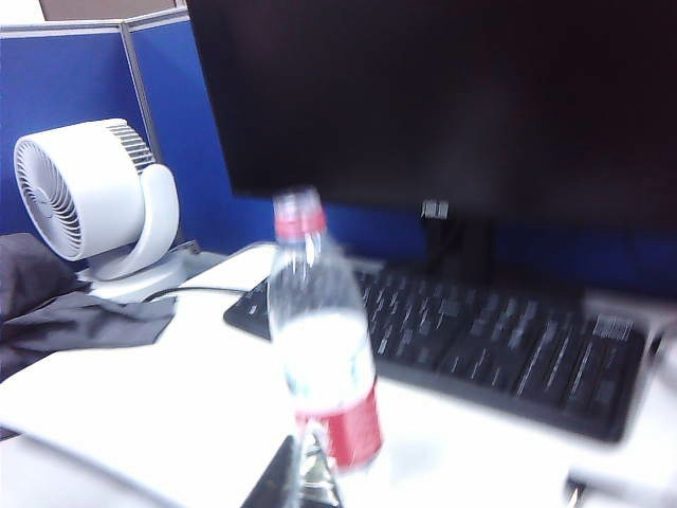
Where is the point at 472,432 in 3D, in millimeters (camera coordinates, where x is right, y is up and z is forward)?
(106, -149, 400)

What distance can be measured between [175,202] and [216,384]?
0.377m

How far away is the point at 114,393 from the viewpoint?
20.03 inches

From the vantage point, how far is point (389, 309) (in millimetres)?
545

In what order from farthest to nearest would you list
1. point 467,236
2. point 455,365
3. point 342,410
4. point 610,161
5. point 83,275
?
point 83,275 → point 467,236 → point 455,365 → point 610,161 → point 342,410

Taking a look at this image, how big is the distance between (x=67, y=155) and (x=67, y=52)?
0.273 metres

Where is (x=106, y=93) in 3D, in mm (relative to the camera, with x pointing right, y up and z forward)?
(-442, 294, 896)

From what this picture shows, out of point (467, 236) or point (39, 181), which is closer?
point (467, 236)

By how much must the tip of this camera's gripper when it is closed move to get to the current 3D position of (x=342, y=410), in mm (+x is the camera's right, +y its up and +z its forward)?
(7, -66, 220)

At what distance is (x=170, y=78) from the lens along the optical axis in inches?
34.23

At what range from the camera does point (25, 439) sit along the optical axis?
19.40 inches

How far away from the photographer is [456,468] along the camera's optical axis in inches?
14.55

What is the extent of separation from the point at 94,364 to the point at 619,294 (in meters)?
0.624

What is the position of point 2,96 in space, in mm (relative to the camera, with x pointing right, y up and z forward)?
(-538, 245, 756)

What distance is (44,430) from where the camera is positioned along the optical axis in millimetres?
471

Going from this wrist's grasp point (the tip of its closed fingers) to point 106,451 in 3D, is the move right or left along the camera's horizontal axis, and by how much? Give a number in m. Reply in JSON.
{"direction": "left", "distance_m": 0.205}

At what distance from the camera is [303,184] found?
60.0cm

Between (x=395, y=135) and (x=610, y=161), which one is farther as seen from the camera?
(x=395, y=135)

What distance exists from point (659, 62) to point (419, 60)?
0.193 metres

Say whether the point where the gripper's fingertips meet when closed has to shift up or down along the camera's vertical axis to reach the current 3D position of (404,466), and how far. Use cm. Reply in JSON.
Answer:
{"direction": "down", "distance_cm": 13.0}

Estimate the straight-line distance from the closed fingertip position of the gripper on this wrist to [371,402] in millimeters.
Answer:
245

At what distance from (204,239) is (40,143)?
378 millimetres

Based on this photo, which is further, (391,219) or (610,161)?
(391,219)

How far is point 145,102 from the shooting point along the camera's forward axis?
0.942m

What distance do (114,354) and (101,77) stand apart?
564mm

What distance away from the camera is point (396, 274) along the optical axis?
60.7 cm

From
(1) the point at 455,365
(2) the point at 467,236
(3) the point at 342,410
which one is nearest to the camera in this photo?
(3) the point at 342,410
